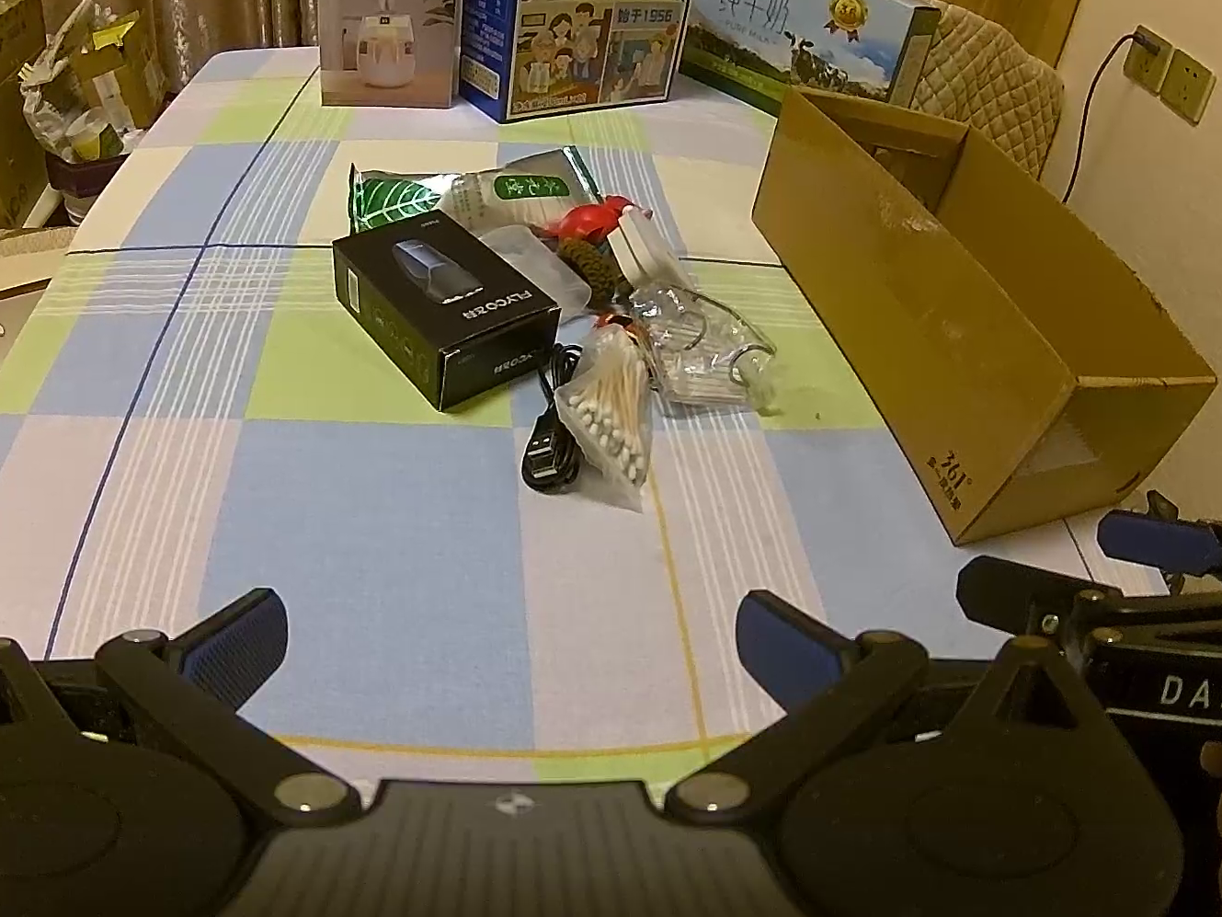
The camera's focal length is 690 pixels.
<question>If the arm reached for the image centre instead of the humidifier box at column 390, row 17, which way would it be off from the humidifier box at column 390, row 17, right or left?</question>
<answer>Right.</answer>
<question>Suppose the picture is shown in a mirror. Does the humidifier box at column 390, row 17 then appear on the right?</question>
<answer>Yes.</answer>
